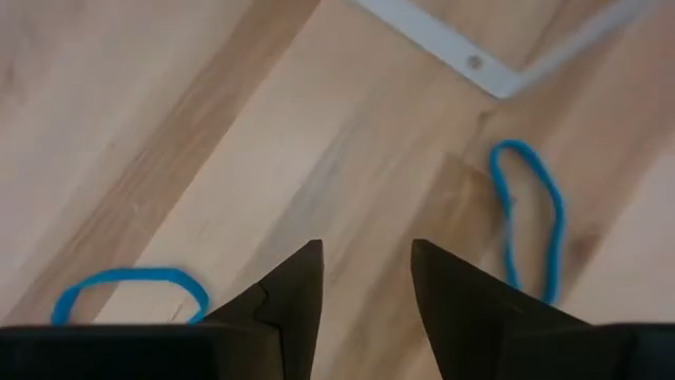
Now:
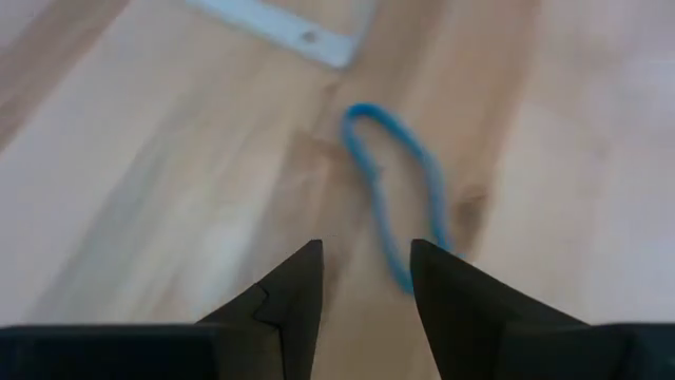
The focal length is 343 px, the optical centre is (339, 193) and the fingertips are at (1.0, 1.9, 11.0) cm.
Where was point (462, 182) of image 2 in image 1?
[583, 219]
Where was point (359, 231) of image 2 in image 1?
[487, 249]
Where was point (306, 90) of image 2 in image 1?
[463, 115]
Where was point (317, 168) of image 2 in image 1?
[462, 189]
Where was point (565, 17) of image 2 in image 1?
out of view
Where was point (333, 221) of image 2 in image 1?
[467, 237]
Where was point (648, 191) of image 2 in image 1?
out of view
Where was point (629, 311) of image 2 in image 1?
out of view
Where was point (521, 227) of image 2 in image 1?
[625, 268]
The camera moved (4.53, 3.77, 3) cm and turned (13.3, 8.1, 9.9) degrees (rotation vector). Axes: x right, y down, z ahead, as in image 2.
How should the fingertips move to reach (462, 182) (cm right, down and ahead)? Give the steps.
Match in image 1: (583, 219)
Lens distortion: small
Corrected for the turn = (583, 219) rotated by (-13.3, -8.1, -9.9) degrees = (530, 259)
Parallax in y = 259 - 182 = 77 px
Pixels from centre = 259 - 193 = 66 px
Depth = (focal length * move down - pixels from centre * move ahead) / parallax = (343 * 3.77 - 66 * 3) / 77 = (1293.11 - 198) / 77 = 1095.11 / 77 = 14.2 cm
Right of the camera = (x - centre x) * depth / focal length = (462 - 339) * 14.2 / 343 = 5.1 cm
Down from the camera = (y - centre y) * depth / focal length = (182 - 193) * 14.2 / 343 = -0.5 cm
From the fingertips = (right, down, depth) - fingertips = (5.1, -0.5, 14.2) - (1.0, 1.9, 11.0) = (4.1, -2.4, 3.2) cm
Would the fingertips close on that exact spot? no
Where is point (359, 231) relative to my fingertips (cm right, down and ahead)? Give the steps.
Match in image 1: (487, 249)
Lens distortion: small
Corrected for the turn = (487, 249) rotated by (-13.3, -8.1, -9.9) degrees = (453, 307)
Parallax in x = 453 - 359 = 94 px
Pixels from centre = 453 - 339 = 114 px
Depth = (focal length * move right - pixels from centre * move ahead) / parallax = (343 * 4.53 - 114 * 3) / 94 = (1553.79 - 342) / 94 = 1211.79 / 94 = 12.9 cm
Right of the camera = (x - centre x) * depth / focal length = (359 - 339) * 12.9 / 343 = 0.8 cm
Down from the camera = (y - centre y) * depth / focal length = (231 - 193) * 12.9 / 343 = 1.4 cm
From the fingertips = (right, down, depth) - fingertips = (0.8, 1.4, 12.9) - (1.0, 1.9, 11.0) = (-0.2, -0.5, 1.9) cm
Would the fingertips close on that exact spot? no
